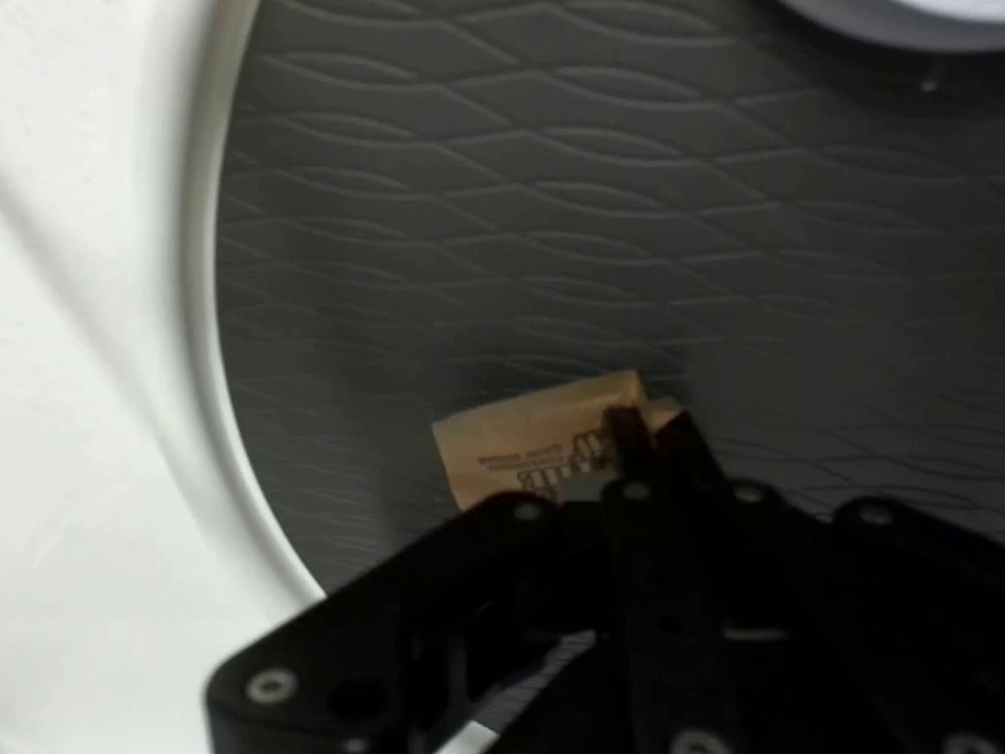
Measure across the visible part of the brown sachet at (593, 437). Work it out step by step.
Real size: about 5.2 cm
Endpoints: (445, 476), (678, 415)
Apparent size = sqrt((678 - 445)^2 + (476 - 415)^2) = 241 px
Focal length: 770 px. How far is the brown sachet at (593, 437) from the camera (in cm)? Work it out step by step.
Distance from the camera = focal length * real size / apparent size = 770 * 5.2 / 241 = 16.6 cm
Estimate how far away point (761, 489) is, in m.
0.129
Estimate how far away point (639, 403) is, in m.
0.163
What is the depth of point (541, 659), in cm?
12.5
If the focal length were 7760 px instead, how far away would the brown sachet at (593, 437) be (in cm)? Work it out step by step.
Distance from the camera = focal length * real size / apparent size = 7760 * 5.2 / 241 = 167.4 cm
